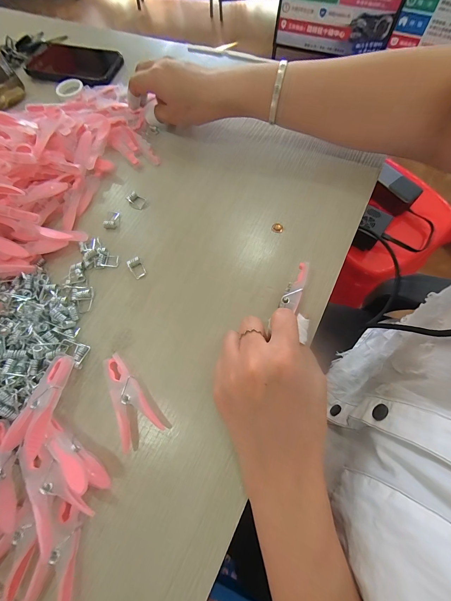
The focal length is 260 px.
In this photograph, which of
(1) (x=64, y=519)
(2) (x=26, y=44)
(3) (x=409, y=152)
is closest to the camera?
(1) (x=64, y=519)

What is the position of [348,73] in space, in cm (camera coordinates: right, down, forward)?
(11.1, -20.5, 23.5)

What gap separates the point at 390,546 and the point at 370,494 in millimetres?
31

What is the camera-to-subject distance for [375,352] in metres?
0.329

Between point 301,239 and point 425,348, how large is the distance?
5.71 inches

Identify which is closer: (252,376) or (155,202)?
(252,376)

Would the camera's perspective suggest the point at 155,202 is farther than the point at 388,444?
Yes

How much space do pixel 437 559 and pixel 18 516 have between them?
27.6 cm

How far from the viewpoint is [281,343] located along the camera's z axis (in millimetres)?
178

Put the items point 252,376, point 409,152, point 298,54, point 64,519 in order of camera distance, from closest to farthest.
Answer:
point 252,376 → point 64,519 → point 409,152 → point 298,54

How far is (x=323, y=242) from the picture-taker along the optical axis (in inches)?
10.65

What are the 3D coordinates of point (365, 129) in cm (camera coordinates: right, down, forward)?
(13.8, -16.8, 25.6)

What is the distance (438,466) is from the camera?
0.167 meters

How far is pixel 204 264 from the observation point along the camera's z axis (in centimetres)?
27.6

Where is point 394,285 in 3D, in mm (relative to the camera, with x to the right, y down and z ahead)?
(245, -22, 378)

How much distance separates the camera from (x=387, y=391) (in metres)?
0.226

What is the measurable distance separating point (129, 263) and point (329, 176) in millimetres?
243

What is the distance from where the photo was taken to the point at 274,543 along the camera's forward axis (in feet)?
0.539

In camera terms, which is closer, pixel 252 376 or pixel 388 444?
pixel 252 376

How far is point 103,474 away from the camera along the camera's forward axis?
209 mm

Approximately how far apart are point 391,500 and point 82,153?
17.51 inches

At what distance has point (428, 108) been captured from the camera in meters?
0.224

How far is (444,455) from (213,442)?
0.519ft
